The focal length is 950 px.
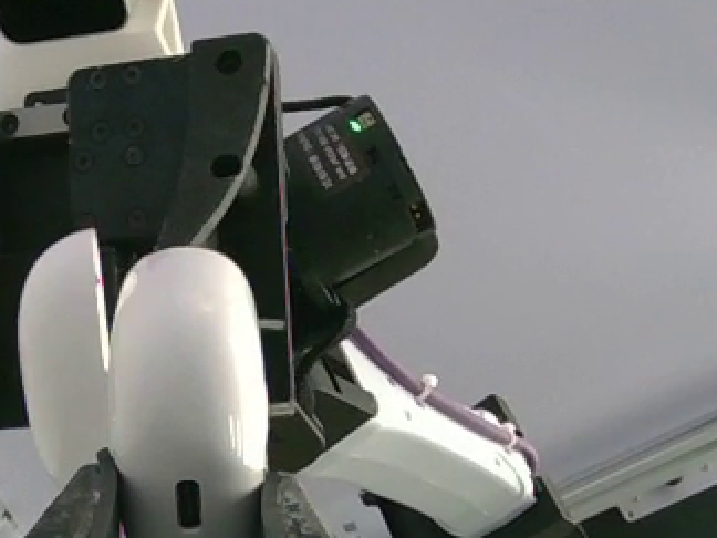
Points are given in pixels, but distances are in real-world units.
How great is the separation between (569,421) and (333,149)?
62.3 cm

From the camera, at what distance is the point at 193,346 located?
12.7cm

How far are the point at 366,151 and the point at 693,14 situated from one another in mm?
575

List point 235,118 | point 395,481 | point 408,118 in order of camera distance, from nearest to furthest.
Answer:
point 235,118 < point 395,481 < point 408,118

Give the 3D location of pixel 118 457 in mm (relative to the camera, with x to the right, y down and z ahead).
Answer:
(-34, 27, 130)

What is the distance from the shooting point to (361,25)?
2.582 ft

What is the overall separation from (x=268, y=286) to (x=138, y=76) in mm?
72

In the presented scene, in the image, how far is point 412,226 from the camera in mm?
345

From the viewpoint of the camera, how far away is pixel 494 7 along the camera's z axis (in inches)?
31.53

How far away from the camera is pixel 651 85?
836 millimetres

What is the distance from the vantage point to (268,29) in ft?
2.546

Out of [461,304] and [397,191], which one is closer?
[397,191]

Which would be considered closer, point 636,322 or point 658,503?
point 636,322

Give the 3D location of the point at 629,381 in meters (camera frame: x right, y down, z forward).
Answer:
(0.239, 0.104, 0.899)

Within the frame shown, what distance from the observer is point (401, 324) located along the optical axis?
33.59 inches

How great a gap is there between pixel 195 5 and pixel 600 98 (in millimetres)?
336

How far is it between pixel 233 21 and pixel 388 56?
127 millimetres

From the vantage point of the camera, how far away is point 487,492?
0.529 meters

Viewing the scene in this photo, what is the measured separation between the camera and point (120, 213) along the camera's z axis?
0.865 feet

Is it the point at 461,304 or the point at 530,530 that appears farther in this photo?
the point at 461,304

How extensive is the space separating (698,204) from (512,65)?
0.666ft

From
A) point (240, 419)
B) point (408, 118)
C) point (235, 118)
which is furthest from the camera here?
point (408, 118)

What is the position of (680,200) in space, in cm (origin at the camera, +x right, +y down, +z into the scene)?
(26.5, -5.4, 86.4)
